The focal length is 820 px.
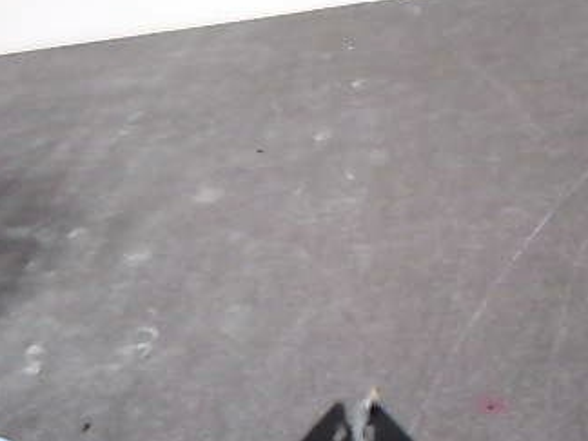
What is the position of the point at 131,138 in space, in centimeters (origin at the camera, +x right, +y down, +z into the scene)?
(-11.0, -5.5, 57.1)

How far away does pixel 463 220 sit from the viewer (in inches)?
15.53

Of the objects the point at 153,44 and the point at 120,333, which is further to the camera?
the point at 153,44

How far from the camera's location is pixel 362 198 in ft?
1.424

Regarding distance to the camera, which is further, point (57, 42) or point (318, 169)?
point (57, 42)

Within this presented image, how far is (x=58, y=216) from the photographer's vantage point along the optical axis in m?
0.491

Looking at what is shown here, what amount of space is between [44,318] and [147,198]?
4.34 inches

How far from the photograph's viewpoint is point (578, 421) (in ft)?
0.892

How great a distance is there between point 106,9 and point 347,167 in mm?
399

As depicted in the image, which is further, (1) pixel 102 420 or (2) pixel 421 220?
(2) pixel 421 220

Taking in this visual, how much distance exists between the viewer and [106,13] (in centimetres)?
77.6

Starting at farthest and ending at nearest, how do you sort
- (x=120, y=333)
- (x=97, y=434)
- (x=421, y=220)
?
(x=421, y=220), (x=120, y=333), (x=97, y=434)

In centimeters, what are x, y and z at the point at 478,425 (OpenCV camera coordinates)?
(6.5, 7.2, 28.1)

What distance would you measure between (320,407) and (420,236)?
116 millimetres

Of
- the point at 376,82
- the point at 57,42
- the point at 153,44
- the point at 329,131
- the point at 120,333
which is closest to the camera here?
the point at 120,333

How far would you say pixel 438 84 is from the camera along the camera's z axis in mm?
543

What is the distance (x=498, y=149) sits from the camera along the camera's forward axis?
450mm

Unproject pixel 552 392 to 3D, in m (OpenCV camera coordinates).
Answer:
(0.093, 0.062, 0.286)

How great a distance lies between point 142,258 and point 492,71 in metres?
0.266

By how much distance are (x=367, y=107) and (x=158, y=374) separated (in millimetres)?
256

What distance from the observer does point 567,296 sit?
32.9 cm

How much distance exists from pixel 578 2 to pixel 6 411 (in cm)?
50.1

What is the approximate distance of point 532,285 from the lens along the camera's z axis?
34.0 centimetres
